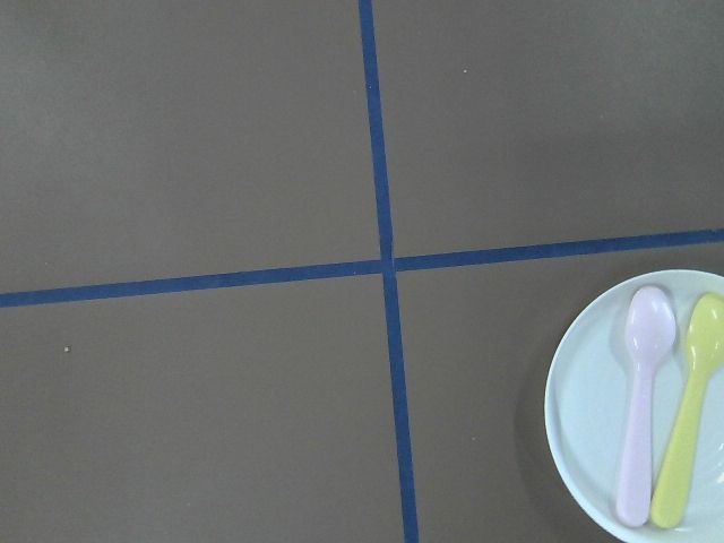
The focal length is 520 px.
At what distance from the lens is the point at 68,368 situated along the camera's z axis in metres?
0.377

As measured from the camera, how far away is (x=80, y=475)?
371 millimetres

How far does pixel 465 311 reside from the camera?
37.7 centimetres

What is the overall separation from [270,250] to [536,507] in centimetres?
26.2

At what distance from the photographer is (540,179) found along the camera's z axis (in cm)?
38.4

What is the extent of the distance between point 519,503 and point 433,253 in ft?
0.609

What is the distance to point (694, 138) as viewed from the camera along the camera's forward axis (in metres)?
0.384

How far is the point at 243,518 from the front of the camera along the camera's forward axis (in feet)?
1.206

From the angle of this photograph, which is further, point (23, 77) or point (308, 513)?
point (23, 77)

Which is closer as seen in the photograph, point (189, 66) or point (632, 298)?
point (632, 298)

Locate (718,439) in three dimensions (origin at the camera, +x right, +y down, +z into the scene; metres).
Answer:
(0.248, 0.115, 0.363)

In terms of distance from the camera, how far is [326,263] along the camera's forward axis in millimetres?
381

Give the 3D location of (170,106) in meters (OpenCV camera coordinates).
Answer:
(-0.143, -0.124, 0.391)

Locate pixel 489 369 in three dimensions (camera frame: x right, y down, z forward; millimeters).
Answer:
(91, 68, 374)

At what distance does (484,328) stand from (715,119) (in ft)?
0.758

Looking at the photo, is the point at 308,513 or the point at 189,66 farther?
the point at 189,66

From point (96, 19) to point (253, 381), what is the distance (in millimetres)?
299

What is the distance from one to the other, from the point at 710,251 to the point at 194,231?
0.375 meters

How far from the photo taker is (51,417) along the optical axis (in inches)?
14.75

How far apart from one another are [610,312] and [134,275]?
341 millimetres

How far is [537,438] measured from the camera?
37.1 cm
